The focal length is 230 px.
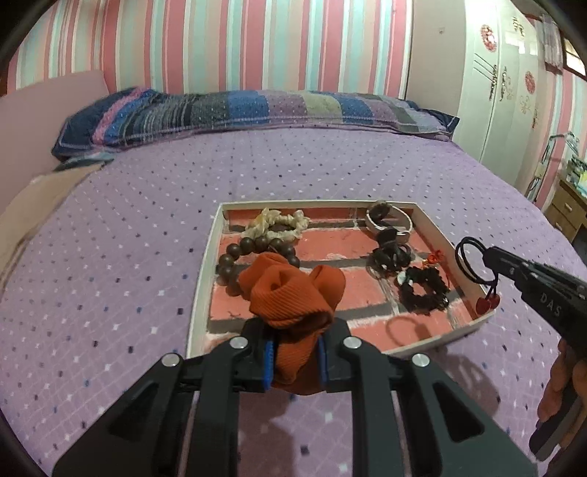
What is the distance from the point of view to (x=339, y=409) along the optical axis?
5.90 inches

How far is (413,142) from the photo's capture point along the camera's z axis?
0.88 meters

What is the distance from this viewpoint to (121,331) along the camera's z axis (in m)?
0.18

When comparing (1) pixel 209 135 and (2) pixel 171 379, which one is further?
(1) pixel 209 135

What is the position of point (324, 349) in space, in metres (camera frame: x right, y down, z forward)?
(0.011, 0.039, 0.075)

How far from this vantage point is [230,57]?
1.07 meters

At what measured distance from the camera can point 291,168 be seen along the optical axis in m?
0.51

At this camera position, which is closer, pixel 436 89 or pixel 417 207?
pixel 417 207

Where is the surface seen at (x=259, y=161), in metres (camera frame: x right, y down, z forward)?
(-0.086, -0.199, 0.540)

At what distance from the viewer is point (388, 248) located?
0.881ft

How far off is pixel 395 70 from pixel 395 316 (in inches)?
74.20

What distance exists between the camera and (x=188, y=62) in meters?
1.02

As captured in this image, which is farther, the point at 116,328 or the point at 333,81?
the point at 333,81

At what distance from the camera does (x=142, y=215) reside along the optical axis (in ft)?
1.16

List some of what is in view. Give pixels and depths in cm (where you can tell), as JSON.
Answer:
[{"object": "cream scrunchie", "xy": [279, 224], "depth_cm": 31.2}, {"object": "white-strap watch", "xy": [389, 218], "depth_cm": 37.3}, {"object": "white wardrobe", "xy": [506, 92]}, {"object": "purple dotted cover", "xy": [312, 165], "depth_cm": 52.8}, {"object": "white tray", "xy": [206, 279], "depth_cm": 22.8}, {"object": "striped pillow", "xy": [239, 110], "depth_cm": 79.9}]

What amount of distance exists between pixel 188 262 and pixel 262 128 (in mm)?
728

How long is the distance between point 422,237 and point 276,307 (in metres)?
0.34

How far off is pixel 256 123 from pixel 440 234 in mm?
796
